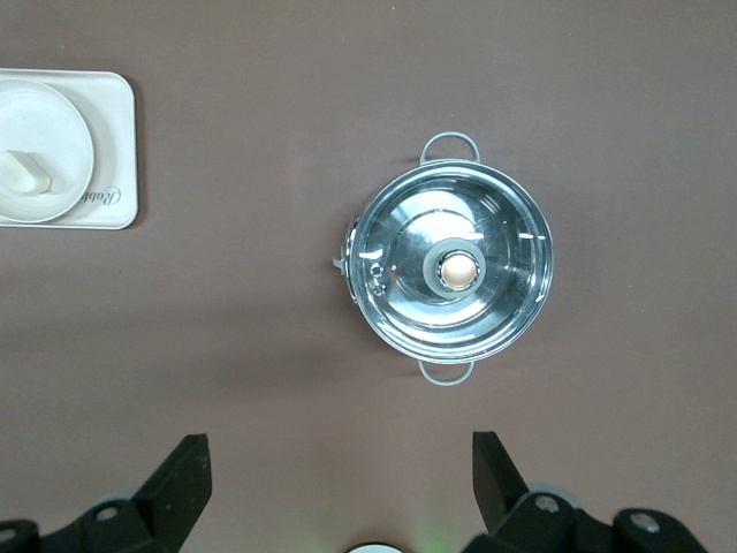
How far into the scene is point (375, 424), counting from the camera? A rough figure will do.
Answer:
Estimated at 0.69 m.
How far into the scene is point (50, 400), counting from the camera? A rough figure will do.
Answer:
Estimated at 0.69 m.
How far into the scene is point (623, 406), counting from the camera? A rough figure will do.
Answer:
Estimated at 0.68 m.
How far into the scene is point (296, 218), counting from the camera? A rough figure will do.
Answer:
Estimated at 0.65 m.
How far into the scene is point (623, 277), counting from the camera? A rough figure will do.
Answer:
Estimated at 0.66 m.
